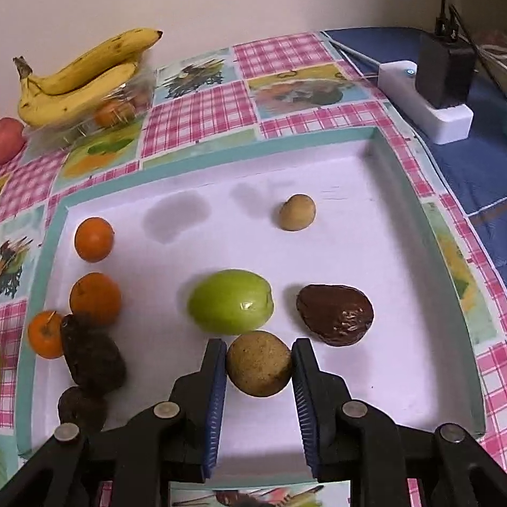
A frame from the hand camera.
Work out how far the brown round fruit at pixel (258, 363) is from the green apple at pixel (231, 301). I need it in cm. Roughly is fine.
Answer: 7 centimetres
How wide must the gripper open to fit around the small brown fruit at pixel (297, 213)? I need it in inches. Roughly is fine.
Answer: 1 inch
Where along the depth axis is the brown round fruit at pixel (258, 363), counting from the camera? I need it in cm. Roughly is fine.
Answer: 11 centimetres
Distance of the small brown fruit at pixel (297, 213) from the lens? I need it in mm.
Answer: 216 millimetres
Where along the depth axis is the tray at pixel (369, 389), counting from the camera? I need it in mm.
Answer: 168 millimetres
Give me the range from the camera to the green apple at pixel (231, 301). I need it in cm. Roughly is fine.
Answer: 17 centimetres
